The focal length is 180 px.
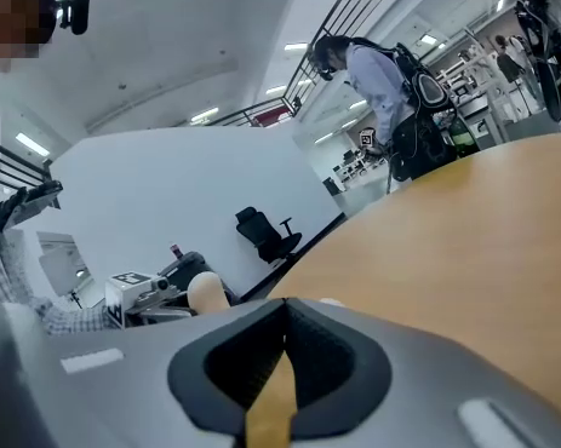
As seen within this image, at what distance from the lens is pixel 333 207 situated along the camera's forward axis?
2883mm

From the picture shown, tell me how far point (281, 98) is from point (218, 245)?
4.16 meters

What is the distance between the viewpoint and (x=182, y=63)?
309.0 cm

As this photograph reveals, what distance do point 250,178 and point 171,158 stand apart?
1113 mm

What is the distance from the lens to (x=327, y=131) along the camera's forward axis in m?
4.87

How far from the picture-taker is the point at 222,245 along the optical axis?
2239 millimetres

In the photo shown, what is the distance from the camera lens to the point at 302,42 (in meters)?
3.54

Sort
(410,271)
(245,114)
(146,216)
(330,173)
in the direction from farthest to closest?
1. (330,173)
2. (245,114)
3. (146,216)
4. (410,271)

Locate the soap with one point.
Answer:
(206, 291)

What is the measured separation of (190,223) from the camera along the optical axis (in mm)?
2150

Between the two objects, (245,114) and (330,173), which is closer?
(245,114)

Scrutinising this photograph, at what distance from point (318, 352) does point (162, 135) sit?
9.758ft

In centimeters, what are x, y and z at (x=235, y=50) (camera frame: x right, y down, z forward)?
(-117.4, -422.4, 334.5)

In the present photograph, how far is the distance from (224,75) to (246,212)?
4.28 meters

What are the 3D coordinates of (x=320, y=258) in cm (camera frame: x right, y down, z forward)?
(13.0, 11.4, 58.8)

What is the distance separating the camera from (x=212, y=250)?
2.19 meters

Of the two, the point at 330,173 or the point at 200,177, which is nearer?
the point at 200,177

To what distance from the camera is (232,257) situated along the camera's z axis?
7.398 ft
